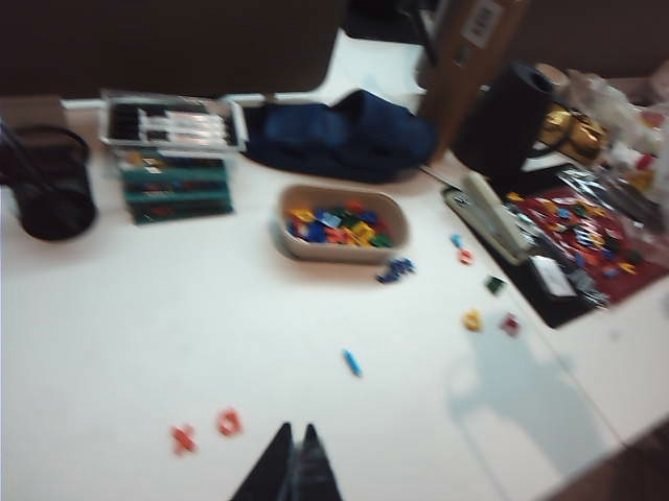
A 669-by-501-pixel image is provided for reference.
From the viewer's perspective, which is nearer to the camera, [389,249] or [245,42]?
[389,249]

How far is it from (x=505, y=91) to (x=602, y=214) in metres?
0.30

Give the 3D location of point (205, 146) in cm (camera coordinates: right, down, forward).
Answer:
(-18.2, -13.9, 62.9)

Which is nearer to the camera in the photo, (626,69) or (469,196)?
(469,196)

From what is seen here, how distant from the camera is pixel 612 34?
1.09 metres

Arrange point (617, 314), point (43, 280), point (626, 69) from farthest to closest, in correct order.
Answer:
point (626, 69) → point (617, 314) → point (43, 280)

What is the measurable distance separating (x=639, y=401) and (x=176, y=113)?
0.74 metres

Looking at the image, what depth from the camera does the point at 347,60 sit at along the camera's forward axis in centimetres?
100.7

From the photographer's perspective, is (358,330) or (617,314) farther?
(617,314)

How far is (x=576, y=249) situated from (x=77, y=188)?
2.432 ft

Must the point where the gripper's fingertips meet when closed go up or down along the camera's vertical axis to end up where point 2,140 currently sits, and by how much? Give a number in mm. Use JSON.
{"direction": "up", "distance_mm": 157}

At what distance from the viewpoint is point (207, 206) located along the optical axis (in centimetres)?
64.9

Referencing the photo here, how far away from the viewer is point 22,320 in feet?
1.63

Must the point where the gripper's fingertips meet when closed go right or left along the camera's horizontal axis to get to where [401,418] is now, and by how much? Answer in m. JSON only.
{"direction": "right", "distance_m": 0.076}

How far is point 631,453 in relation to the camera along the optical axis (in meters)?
1.44

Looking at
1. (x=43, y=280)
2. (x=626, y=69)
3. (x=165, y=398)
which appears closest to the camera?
(x=165, y=398)

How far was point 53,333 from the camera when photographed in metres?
0.50

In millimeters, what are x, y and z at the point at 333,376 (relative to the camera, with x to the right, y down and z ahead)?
(-11, 145, 550)

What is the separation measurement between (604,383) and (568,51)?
30.22 inches

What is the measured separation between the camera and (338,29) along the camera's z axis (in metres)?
0.78

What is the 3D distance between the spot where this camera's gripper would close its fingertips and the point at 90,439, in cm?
44.1

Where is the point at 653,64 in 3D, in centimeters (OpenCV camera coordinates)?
(82.6, -50.0, 126.3)

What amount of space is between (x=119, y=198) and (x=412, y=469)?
490 mm

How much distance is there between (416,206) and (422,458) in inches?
15.71

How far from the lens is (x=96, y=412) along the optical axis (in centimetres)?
46.2

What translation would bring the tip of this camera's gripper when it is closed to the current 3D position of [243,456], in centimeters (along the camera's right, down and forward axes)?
(-9.0, 16.5, 37.6)

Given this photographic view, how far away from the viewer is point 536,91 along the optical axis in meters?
0.79
